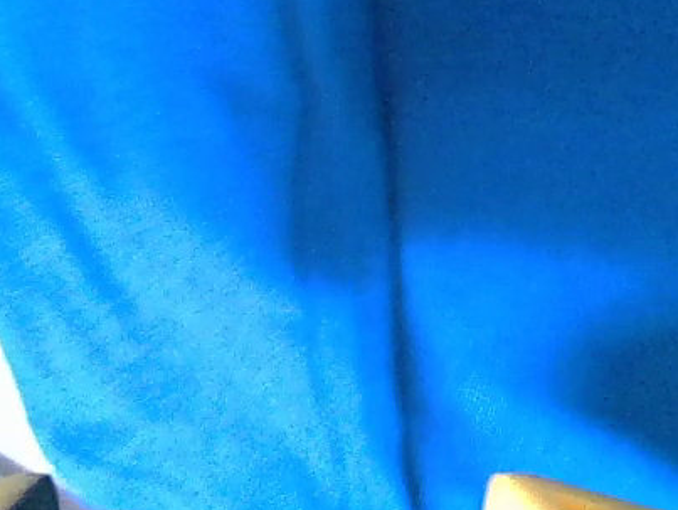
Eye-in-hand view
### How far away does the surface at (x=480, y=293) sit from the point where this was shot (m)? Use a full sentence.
The surface at (x=480, y=293) is at a depth of 0.104 meters.

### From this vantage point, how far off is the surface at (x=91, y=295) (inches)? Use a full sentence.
The camera sees the surface at (x=91, y=295) at a depth of 5.9 inches.

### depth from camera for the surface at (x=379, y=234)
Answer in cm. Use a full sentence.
Along the camera's viewing axis, the surface at (x=379, y=234) is 10.6 centimeters out.

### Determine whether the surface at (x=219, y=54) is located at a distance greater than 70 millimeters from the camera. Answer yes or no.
Yes.

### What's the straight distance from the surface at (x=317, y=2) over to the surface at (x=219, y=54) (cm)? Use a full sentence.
The actual distance between the surface at (x=317, y=2) and the surface at (x=219, y=54) is close to 2.1 centimeters.

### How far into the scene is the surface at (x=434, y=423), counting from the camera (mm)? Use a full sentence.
Along the camera's viewing axis, the surface at (x=434, y=423) is 119 millimeters out.

